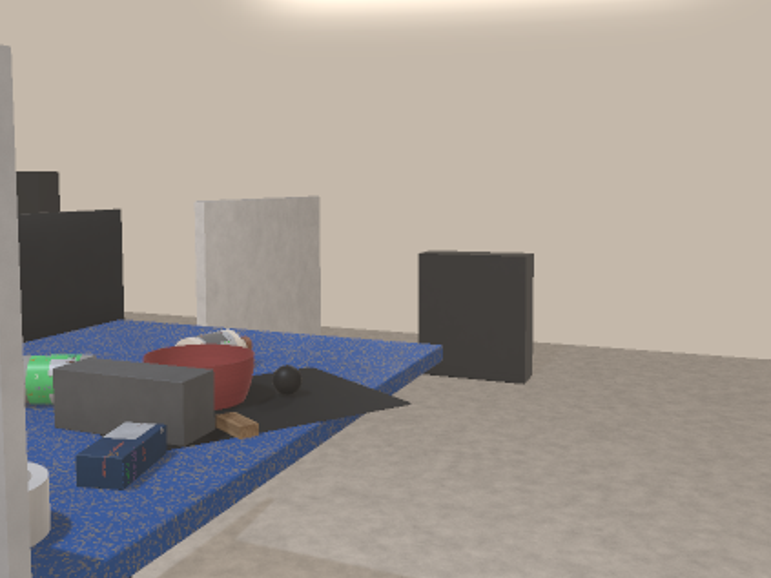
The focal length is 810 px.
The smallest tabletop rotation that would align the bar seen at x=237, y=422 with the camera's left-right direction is 51°.
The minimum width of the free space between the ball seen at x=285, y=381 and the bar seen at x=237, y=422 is 12.9 centimetres.
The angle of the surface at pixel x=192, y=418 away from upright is 0°.
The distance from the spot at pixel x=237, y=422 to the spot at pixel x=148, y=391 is 11.4 centimetres.
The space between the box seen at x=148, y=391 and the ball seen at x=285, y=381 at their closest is 16.2 centimetres.
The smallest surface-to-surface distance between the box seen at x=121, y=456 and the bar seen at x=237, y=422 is 9.1 centimetres.
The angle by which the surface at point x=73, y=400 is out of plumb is 0°.
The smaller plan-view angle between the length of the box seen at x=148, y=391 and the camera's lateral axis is 19°.
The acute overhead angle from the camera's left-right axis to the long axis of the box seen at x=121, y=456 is 83°.
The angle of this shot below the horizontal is 7°.
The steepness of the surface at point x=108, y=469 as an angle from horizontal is 90°.
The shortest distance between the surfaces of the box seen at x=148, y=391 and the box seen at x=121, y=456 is 2.6 centimetres.
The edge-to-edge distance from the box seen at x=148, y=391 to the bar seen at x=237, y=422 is 0.7 centimetres.
